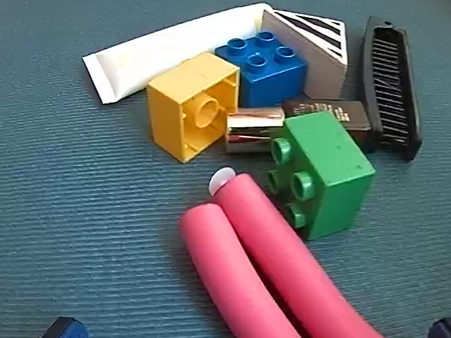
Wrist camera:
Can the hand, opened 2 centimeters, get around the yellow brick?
nope
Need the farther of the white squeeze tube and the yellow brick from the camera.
the white squeeze tube
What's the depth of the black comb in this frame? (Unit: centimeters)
19.9 centimeters
